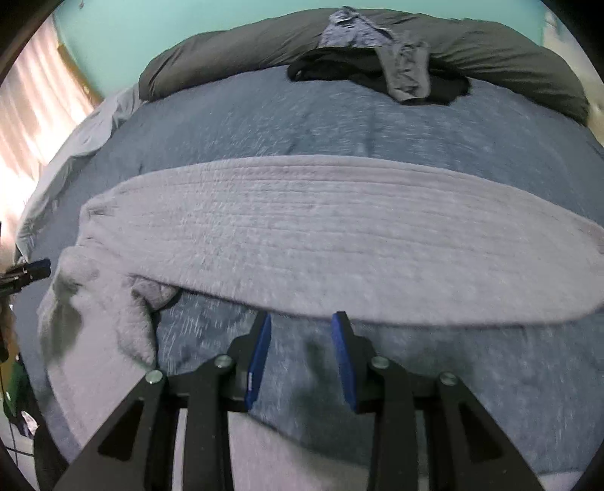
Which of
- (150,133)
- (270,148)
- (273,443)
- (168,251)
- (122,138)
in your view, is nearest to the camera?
(273,443)

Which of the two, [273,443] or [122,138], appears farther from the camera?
[122,138]

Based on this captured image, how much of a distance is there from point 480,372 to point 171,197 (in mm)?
399

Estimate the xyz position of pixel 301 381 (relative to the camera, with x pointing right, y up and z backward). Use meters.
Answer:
(0.001, -0.099, -0.160)

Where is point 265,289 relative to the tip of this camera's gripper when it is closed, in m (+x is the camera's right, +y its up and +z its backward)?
(-0.028, 0.010, -0.045)

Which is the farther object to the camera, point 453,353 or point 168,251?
point 168,251

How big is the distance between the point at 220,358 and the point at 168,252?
0.591 feet

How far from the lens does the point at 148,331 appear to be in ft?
0.65

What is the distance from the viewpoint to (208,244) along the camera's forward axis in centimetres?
20.6

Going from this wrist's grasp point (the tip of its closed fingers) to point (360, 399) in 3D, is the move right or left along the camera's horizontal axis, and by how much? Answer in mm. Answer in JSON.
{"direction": "right", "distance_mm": 19}

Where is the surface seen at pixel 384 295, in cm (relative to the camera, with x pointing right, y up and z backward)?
(6.5, -3.2, -16.8)

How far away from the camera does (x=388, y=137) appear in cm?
27.4

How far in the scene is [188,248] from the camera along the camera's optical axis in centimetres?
20.9

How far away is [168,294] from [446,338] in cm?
26.2

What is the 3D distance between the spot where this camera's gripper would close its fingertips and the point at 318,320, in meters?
0.05

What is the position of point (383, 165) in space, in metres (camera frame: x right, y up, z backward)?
(0.087, 0.095, -0.219)

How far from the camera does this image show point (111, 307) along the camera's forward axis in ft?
0.70

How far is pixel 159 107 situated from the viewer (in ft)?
2.08

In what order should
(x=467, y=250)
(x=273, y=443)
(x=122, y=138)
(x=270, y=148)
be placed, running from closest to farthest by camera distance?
(x=273, y=443)
(x=467, y=250)
(x=270, y=148)
(x=122, y=138)

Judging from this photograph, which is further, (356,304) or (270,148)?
(270,148)

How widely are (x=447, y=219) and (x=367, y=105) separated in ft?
0.89

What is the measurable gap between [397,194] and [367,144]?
0.366ft

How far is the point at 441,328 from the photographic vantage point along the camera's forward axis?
151 mm

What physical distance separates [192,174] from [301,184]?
0.527ft

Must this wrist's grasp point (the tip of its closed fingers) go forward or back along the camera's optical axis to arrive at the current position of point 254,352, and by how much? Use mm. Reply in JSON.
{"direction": "back", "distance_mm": 45}

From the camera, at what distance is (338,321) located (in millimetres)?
107

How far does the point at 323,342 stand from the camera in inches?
6.70
